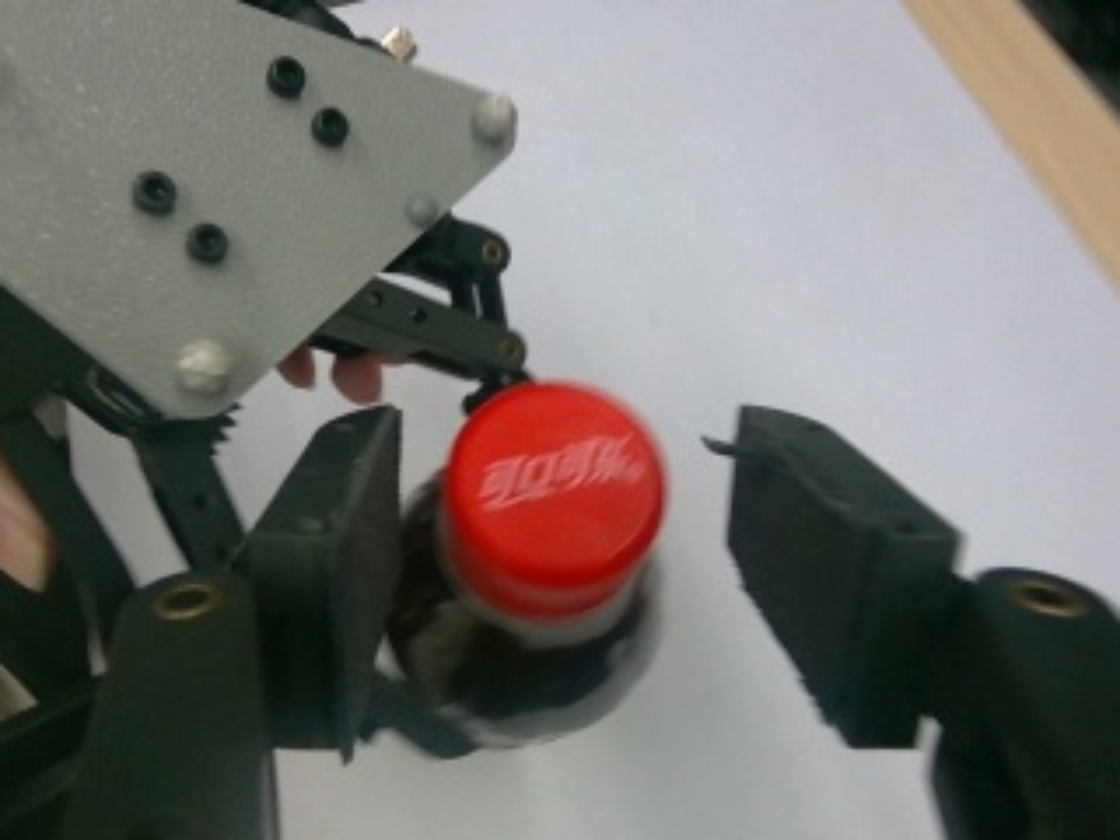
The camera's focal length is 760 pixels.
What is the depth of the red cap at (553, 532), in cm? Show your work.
True span ≈ 3.4 cm
Edge pixels: (553, 386), (553, 617)
Apparent span = 617 - 386 = 231 px
Depth = focal length × true span / apparent span = 760 × 3.4 / 231 = 11.2 cm
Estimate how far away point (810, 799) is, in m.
0.28
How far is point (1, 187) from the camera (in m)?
0.07
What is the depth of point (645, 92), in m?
0.41
